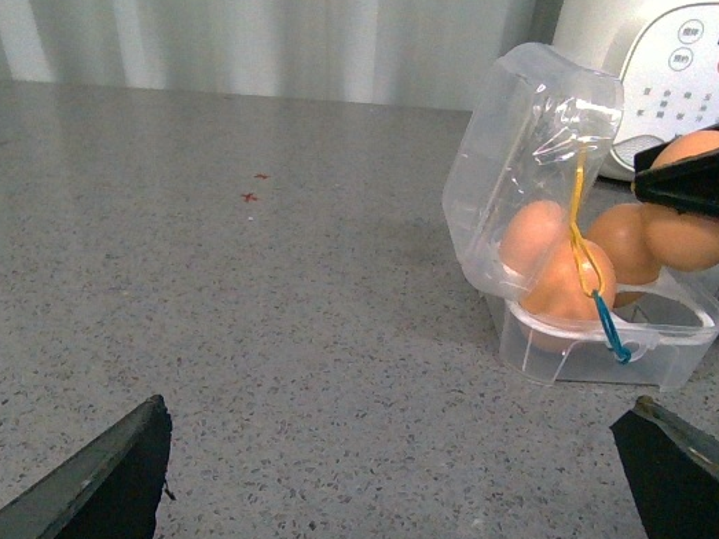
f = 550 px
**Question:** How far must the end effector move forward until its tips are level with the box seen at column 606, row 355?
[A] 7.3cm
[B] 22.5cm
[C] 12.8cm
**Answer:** C

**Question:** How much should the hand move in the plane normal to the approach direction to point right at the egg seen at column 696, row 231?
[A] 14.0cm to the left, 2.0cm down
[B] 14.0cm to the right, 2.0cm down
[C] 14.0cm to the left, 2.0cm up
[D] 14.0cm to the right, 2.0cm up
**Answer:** B

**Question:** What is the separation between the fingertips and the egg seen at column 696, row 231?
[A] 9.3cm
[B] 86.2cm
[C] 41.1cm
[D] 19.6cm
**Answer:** D

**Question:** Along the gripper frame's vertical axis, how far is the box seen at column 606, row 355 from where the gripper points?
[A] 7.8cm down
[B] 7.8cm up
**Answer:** A

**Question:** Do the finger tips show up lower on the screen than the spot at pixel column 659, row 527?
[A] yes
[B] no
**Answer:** B

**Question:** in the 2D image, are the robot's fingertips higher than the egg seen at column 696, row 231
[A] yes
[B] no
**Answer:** B

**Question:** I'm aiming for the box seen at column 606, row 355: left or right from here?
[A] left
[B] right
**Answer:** B

